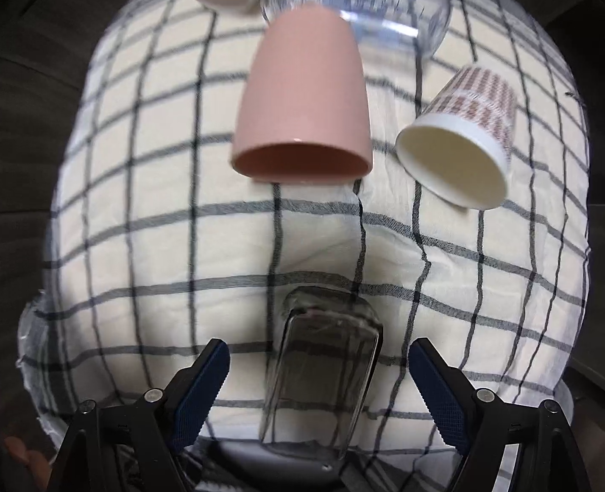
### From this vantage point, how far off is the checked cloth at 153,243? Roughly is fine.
18 cm.

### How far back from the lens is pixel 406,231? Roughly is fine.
17 cm.

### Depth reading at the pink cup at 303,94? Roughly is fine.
10 cm.

